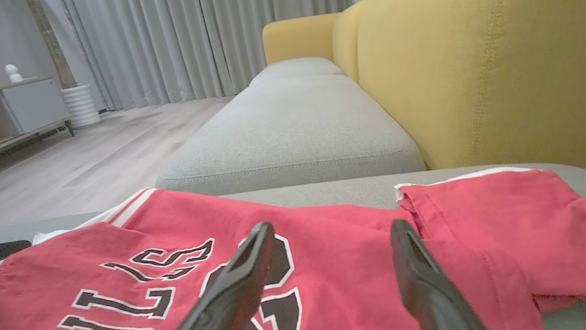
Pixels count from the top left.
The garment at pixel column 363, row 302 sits 0.16 metres from the camera.
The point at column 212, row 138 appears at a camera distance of 0.70 metres.
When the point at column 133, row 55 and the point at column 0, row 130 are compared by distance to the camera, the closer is the point at column 0, row 130.
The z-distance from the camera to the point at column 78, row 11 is 3.37 metres.
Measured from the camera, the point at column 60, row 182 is 1.69 metres away.
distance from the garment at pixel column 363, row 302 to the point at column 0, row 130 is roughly 2.95 metres
